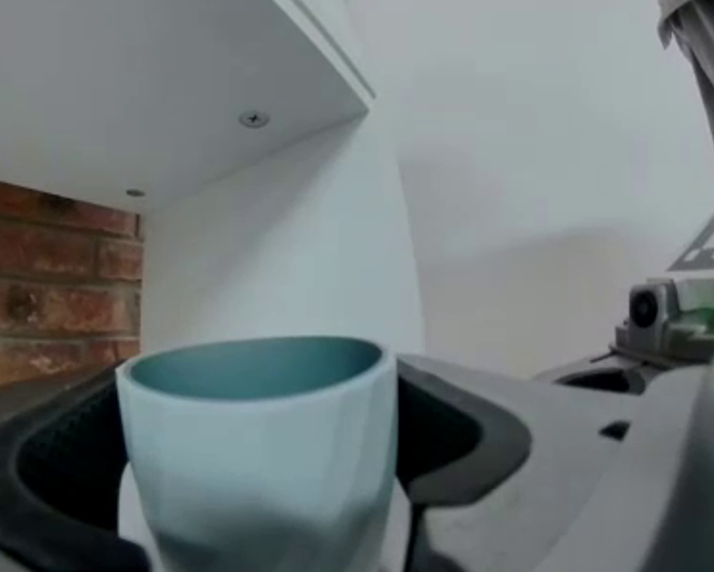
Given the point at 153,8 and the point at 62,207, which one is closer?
the point at 153,8

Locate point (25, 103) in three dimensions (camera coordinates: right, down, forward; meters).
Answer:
(-0.136, -0.074, 0.053)

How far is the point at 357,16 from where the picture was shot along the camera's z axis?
1.661 feet

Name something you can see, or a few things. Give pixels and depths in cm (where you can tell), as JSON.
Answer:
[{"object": "pale blue cup", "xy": [255, 503]}, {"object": "white side panel", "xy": [280, 255], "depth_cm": 14.8}]

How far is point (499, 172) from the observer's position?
0.417m

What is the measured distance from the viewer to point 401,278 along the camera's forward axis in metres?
0.128

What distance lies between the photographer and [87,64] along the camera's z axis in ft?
0.173

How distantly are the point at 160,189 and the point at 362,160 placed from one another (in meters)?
0.144

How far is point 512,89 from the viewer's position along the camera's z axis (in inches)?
15.79

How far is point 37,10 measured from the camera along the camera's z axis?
25mm

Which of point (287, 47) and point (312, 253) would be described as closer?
point (287, 47)

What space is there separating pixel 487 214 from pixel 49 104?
0.485 m

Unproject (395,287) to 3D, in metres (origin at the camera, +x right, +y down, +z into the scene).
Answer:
(0.016, 0.001, 0.129)

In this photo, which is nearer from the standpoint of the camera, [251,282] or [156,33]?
[156,33]

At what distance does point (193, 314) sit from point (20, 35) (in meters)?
0.180

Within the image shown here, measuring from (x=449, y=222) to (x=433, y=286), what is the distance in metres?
0.097

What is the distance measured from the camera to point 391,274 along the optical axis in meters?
0.129

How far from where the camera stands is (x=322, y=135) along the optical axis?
136 mm
